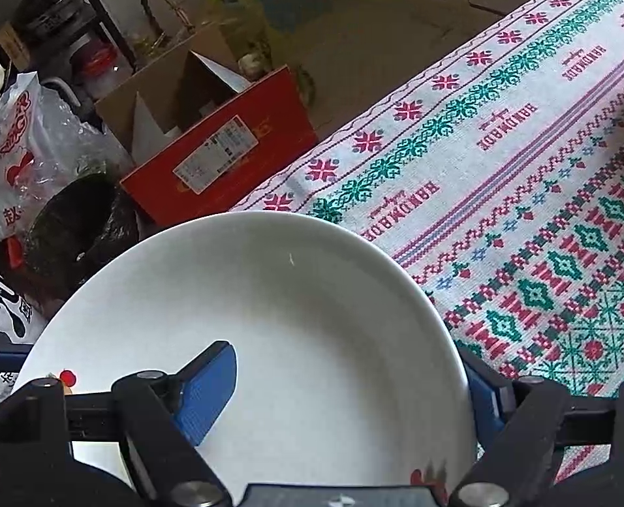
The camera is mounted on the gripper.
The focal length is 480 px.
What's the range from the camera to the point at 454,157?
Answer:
Roughly 21.3 centimetres.
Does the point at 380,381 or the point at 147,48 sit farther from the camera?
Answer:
The point at 147,48, by depth.
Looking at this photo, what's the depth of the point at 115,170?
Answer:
Roughly 96.4 centimetres from the viewpoint.
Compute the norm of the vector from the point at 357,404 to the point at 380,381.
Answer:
About 1.1 centimetres, straight-line.
